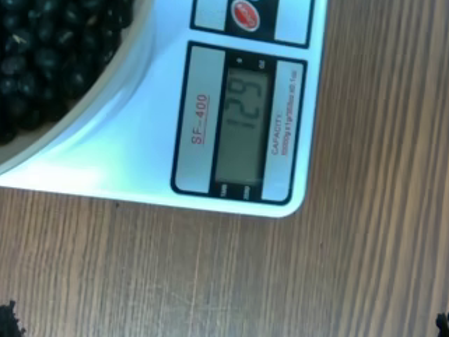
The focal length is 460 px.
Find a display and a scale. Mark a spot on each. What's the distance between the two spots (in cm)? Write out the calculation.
Display: pixel (248, 94), depth ≈ 20.5 cm
Scale: pixel (199, 144), depth ≈ 20.2 cm
Offset in the image plane ≈ 3.2 cm
Depth offset = 20.5 − 20.2 = 0.3 cm
Straight-line distance = √(offset in the image plane² + depth offset²) = √(3.2² + 0.3²) = 3.2 cm
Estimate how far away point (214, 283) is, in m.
0.222
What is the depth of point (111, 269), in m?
0.220
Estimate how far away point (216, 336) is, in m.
0.222
